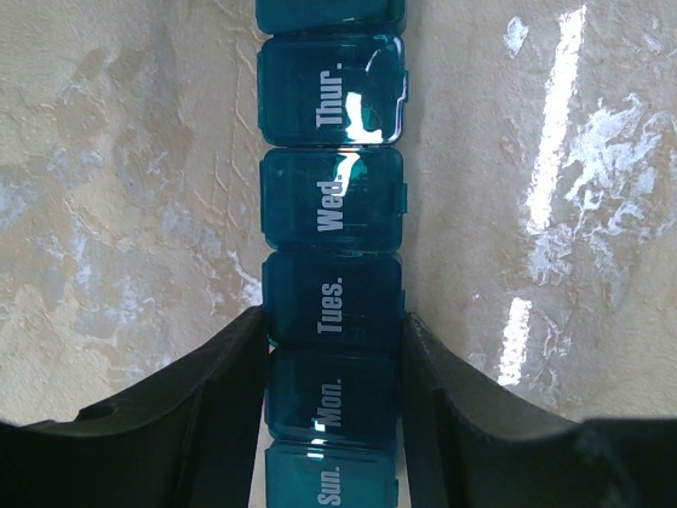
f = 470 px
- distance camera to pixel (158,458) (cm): 6.4
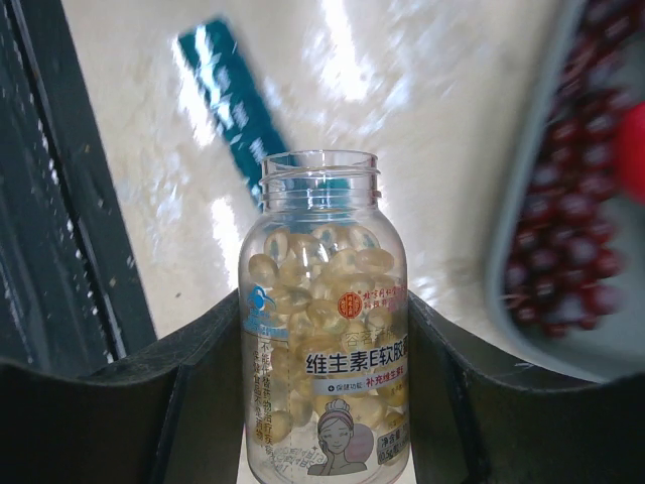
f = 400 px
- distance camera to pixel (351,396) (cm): 9.9
